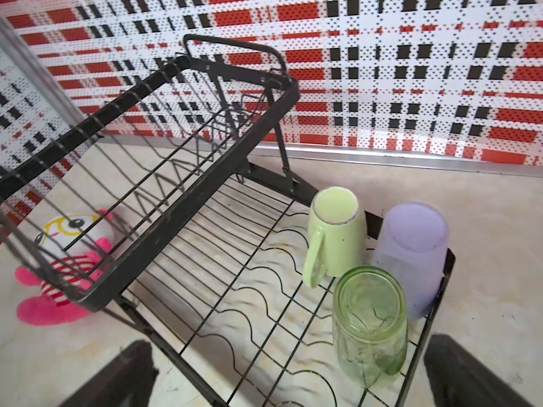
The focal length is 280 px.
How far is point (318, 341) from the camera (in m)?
0.366
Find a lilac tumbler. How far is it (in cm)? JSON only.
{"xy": [412, 254], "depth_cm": 27.3}
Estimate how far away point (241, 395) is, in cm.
35.4
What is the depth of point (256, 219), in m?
0.503
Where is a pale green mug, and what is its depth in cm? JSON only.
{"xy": [336, 233], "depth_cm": 34.0}
